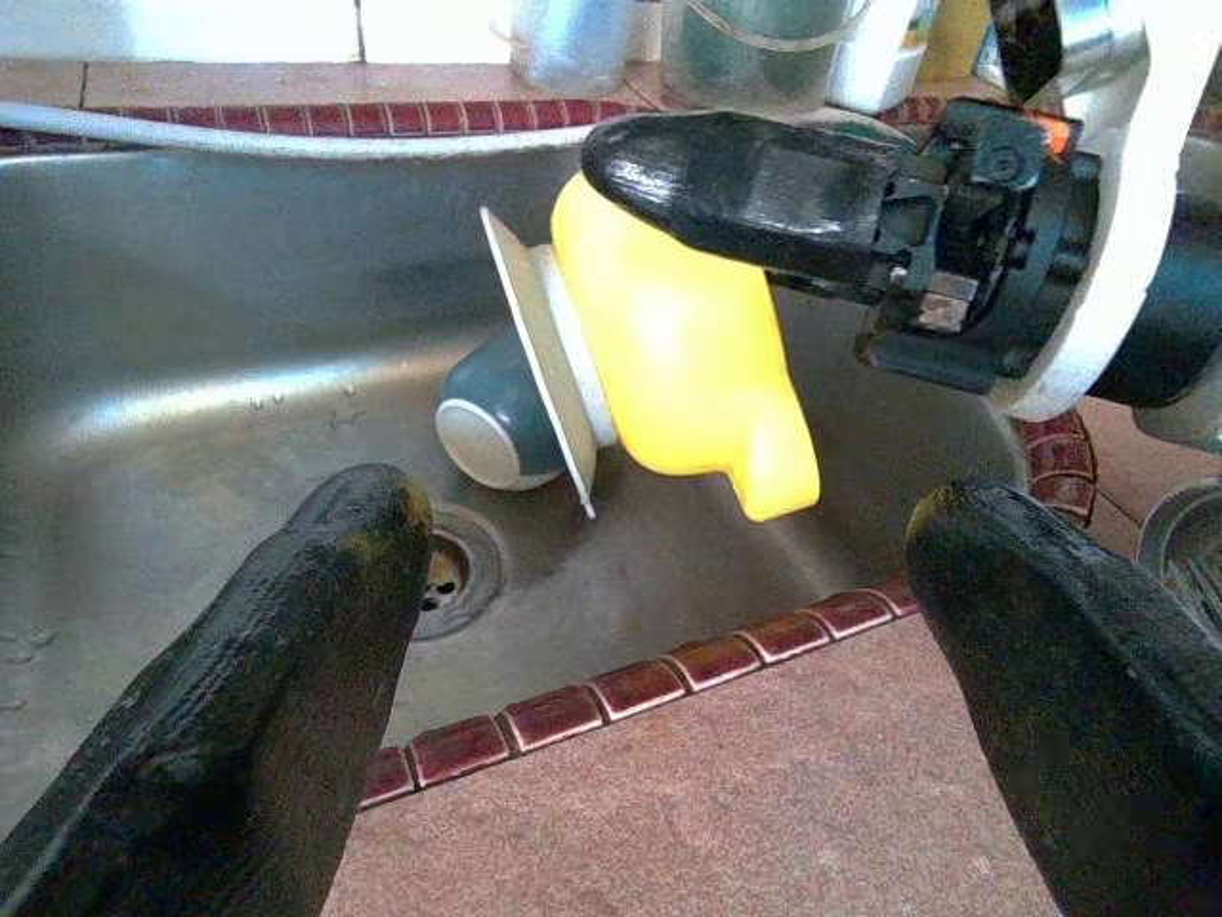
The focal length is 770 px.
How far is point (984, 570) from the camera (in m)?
0.086
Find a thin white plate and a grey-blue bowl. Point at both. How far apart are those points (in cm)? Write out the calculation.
Thin white plate: at (537, 363), depth ≈ 21.2 cm
Grey-blue bowl: at (493, 411), depth ≈ 38.1 cm
Offset across the image ≈ 3.9 cm
Depth offset = 38.1 - 21.2 = 16.9 cm
Straight-line distance = √(offset across the image² + depth offset²) = √(3.9² + 16.9²) = 17.3 cm
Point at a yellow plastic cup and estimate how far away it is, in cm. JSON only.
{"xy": [669, 344], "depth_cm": 20.7}
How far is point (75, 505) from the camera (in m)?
0.368
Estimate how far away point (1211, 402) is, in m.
0.156
